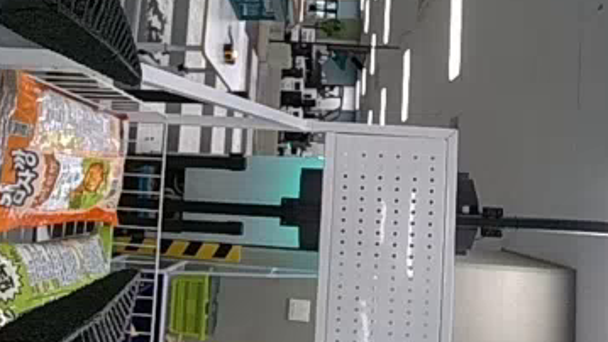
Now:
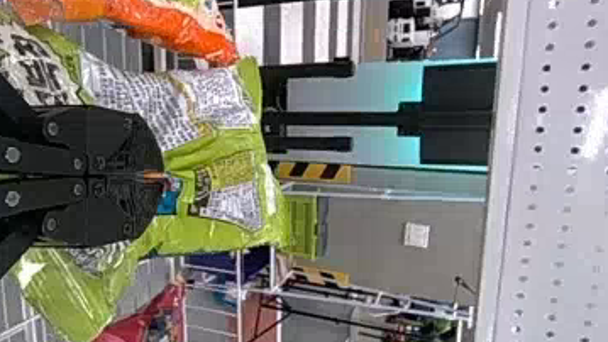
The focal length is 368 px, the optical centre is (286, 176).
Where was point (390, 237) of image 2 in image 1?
[276, 313]
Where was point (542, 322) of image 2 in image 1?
out of view
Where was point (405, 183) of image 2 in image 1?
[289, 262]
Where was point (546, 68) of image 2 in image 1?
[342, 221]
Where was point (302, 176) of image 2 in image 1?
[195, 256]
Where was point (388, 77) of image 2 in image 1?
[274, 172]
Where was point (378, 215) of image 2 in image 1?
[265, 292]
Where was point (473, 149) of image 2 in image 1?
hidden
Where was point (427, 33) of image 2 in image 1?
[314, 120]
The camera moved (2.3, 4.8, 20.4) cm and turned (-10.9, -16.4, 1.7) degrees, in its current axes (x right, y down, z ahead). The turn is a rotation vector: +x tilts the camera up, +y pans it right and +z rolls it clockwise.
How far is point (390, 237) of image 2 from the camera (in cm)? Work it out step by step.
In image 1: (276, 313)
Lens distortion: small
Without the rotation = (276, 313) rotated by (10.9, 16.4, -1.7) degrees = (385, 239)
Shift in x = 385 - 390 = -5 px, too small to triangulate
Depth ≈ 201.0 cm
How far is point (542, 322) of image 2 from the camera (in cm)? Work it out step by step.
In image 1: out of view, so can't triangulate
Depth ≈ 31.5 cm
